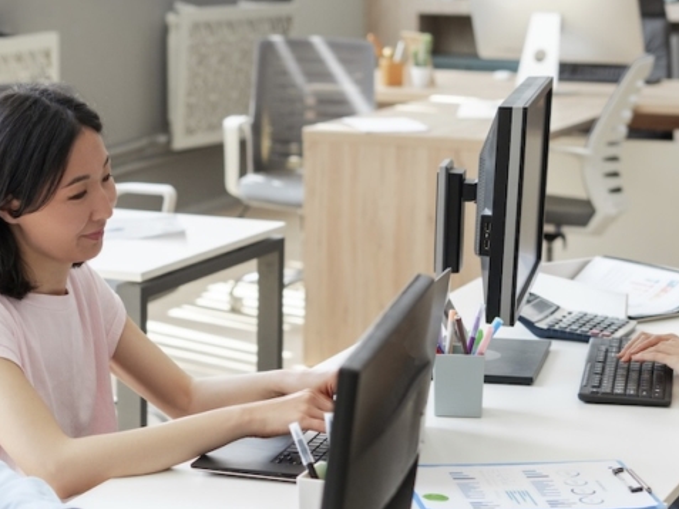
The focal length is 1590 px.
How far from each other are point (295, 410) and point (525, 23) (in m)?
3.76

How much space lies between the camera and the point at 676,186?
5.55 m

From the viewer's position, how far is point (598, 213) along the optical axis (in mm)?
5107

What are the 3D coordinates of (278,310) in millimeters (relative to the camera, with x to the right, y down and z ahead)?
(-141, 129, 3665)

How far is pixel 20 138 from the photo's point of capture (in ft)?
6.60

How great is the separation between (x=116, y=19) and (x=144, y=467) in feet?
15.2

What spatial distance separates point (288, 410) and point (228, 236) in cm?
153

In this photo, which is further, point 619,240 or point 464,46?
point 464,46

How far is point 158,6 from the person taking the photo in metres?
6.66

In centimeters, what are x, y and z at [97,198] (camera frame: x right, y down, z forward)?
(-31, -7, 206)

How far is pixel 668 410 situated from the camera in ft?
7.38

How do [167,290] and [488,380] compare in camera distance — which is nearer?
[488,380]

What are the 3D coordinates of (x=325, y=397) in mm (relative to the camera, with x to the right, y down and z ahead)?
(-18, 183, 2034)

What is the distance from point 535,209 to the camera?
2545 mm

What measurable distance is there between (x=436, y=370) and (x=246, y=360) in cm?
276

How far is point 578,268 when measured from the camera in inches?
122

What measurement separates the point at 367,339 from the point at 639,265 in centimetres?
194

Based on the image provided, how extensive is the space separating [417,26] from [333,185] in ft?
11.1

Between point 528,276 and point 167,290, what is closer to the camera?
point 528,276

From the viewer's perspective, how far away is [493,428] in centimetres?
214

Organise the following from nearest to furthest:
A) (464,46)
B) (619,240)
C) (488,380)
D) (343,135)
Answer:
(488,380) < (343,135) < (619,240) < (464,46)

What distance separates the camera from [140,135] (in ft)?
21.7

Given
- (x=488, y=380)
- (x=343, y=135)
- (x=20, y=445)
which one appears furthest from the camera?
(x=343, y=135)
